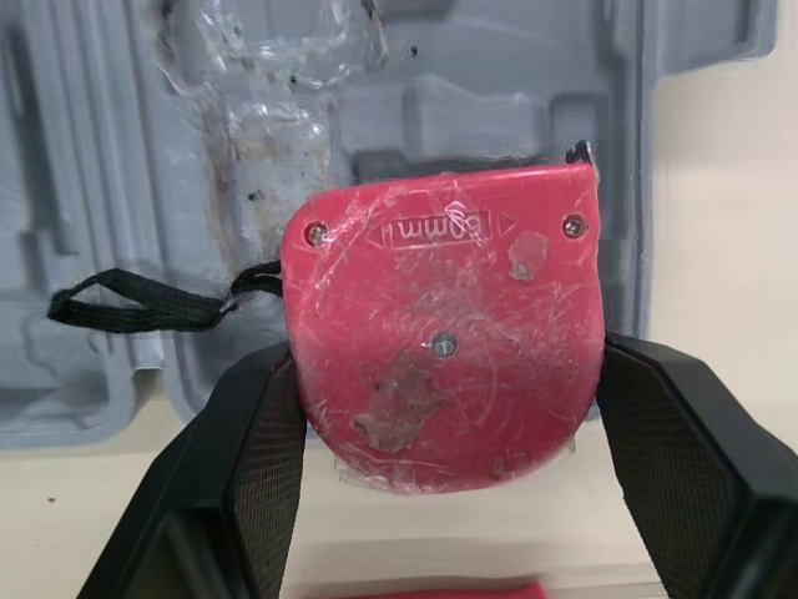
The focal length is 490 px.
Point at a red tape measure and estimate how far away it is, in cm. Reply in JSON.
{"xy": [442, 362], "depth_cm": 8.6}
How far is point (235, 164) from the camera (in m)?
0.12
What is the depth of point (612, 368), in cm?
9.1
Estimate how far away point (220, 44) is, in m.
0.11
